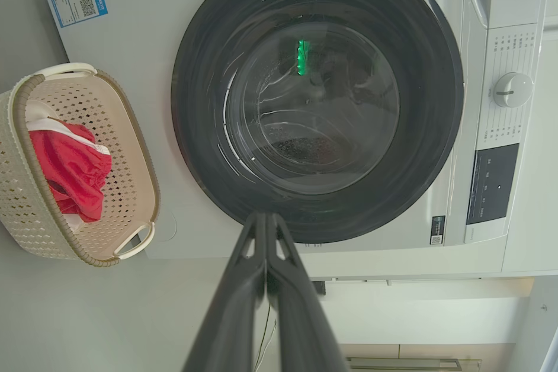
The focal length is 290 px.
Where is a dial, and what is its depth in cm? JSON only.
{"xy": [513, 90], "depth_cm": 45.8}
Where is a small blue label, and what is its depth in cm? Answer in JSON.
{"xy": [78, 3], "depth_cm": 45.6}
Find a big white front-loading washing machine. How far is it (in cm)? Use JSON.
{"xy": [326, 82], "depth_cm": 48.5}
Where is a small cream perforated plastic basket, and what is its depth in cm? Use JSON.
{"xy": [12, 189], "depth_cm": 33.4}
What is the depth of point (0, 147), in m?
0.307
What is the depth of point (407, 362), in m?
2.929
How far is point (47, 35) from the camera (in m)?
0.472
